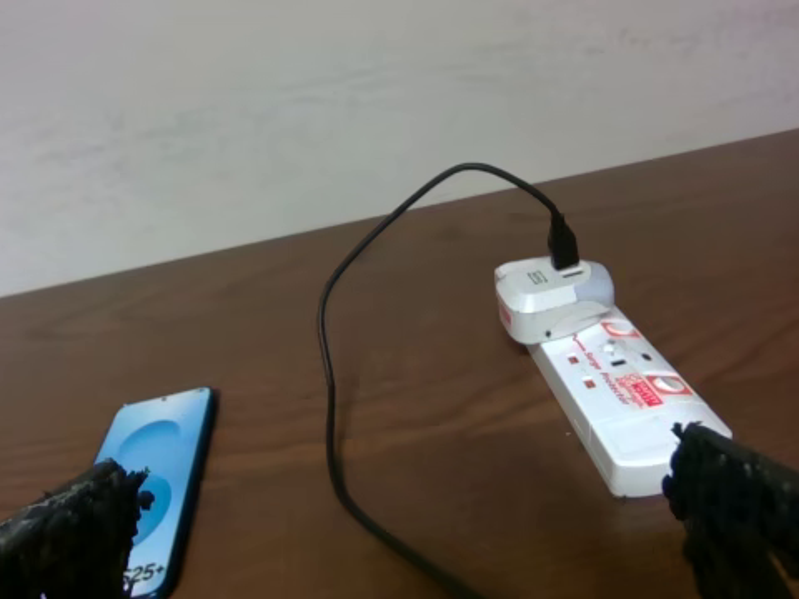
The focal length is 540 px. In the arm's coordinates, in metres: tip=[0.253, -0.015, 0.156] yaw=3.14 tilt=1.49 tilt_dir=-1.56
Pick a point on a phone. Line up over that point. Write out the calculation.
Phone: at (158, 435)
Going straight down, the gripper lands: below the picture
Gap right in the picture ≈ -0.171 m
Gap up in the picture ≈ 0.196 m
Picture right, in the arm's axes = (cos(yaw), sin(yaw)) = (cos(3.14), sin(3.14)) = (-1.000, 0.002)
Picture up, in the arm's axes = (-sin(yaw), cos(yaw)) = (-0.002, -1.000)
Move = gap right · picture right + gap up · picture up = -0.171 · (-1.000, 0.002) + 0.196 · (-0.002, -1.000) = (0.171, -0.196) m
Target = tip + move = (0.253, -0.015) + (0.171, -0.196) = (0.424, -0.211) m
Length of the move = √(0.171² + (-0.196)²) = 0.260 m
Lined up before moving (within 0.02 m)? 0.260 ≥ 0.02, so no
